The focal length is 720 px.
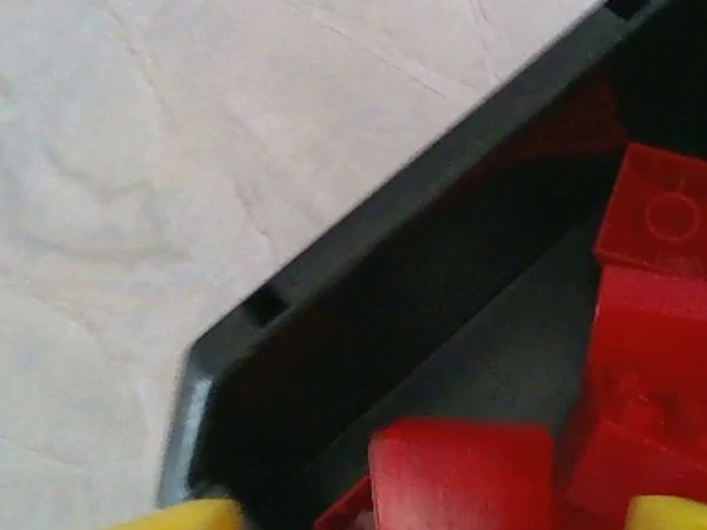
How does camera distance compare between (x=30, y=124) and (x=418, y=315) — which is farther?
(x=30, y=124)

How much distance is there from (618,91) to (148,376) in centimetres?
15.6

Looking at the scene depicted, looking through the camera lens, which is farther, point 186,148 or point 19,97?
point 19,97

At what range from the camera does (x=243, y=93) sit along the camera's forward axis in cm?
24.6

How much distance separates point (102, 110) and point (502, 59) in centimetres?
13.9

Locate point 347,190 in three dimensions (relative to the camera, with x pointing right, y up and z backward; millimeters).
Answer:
(-2, 23, -224)

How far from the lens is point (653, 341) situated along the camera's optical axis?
154 millimetres

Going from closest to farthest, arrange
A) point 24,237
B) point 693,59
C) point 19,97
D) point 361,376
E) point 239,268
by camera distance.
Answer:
point 693,59 → point 361,376 → point 239,268 → point 24,237 → point 19,97

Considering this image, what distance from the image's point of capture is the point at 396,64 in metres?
0.235

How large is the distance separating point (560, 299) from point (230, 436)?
0.316 feet

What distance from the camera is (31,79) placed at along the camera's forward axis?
0.889 feet

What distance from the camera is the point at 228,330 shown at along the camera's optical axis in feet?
0.435

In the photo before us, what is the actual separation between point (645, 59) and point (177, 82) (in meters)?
0.166

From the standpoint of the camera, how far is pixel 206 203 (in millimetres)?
235

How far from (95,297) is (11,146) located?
0.232 feet

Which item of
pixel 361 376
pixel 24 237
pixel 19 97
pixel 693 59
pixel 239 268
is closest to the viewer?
pixel 693 59

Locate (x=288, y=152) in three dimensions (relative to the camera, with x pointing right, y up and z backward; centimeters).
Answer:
(-2.0, 3.6, -23.4)

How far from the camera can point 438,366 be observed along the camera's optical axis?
19.8 centimetres

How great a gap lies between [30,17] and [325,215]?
5.88 inches

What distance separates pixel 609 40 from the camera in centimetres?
13.1

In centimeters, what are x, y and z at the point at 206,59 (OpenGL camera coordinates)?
(-5.0, 7.2, -25.5)

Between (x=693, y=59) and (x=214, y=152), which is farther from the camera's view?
(x=214, y=152)

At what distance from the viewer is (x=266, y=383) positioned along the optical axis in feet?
0.476
